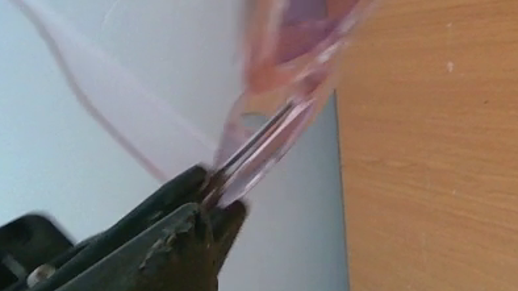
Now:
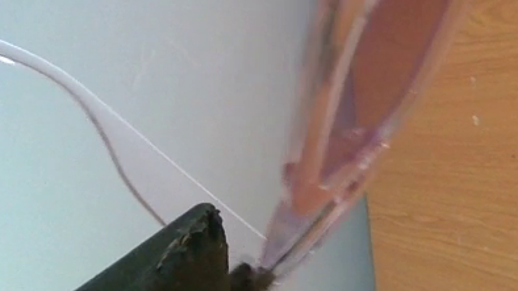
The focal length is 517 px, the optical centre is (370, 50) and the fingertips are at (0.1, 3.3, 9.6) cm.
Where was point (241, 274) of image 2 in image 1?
[194, 175]
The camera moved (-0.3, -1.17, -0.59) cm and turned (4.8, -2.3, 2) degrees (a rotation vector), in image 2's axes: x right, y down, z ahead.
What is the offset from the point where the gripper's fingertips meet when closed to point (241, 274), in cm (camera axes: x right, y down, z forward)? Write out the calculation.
Same point in image 1: (194, 175)
Lens distortion: small
Corrected for the turn = (194, 175) rotated by (-4.8, 2.3, -2) degrees = (218, 226)
Disparity in y = 226 - 274 = -48 px
Pixels from centre = 226 - 50 = 176 px
Depth = (focal length * move down - pixels from centre * move ahead) / disparity = (517 * (-1.17) - 176 * (-0.59)) / (-48) = (-604.89 - (-103.84)) / (-48) = -501.05 / (-48) = 10.4 cm
Right of the camera = (x - centre x) * depth / focal length = (241 - 370) * 10.4 / 517 = -2.6 cm
Down from the camera = (y - centre y) * depth / focal length = (274 - 50) * 10.4 / 517 = 4.5 cm
Offset = (right, down, depth) - fingertips = (-2.6, 4.5, 10.4) - (0.1, 3.3, 9.6) = (-2.7, 1.2, 0.8) cm
Between the fingers? maybe
